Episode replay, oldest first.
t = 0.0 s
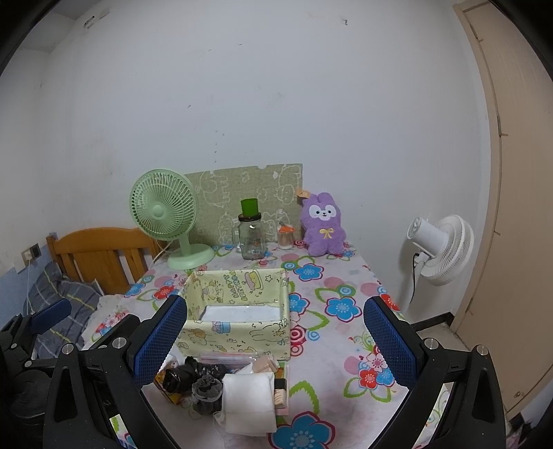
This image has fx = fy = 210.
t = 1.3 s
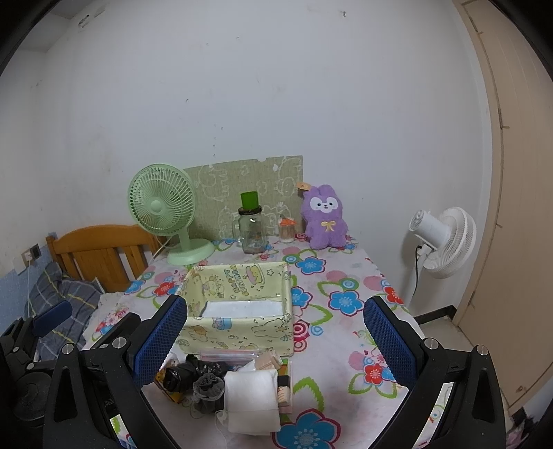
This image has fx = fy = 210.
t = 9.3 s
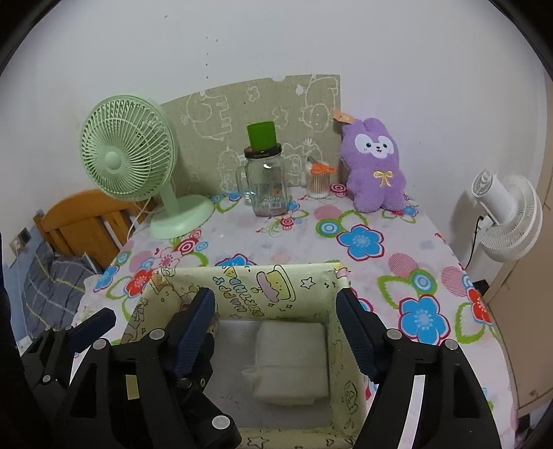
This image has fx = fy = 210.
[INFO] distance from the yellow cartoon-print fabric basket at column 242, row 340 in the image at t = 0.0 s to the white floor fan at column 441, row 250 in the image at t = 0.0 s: 0.745 meters
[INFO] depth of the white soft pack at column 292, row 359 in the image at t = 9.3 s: 0.177 meters
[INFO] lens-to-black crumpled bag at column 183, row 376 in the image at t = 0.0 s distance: 0.225 meters
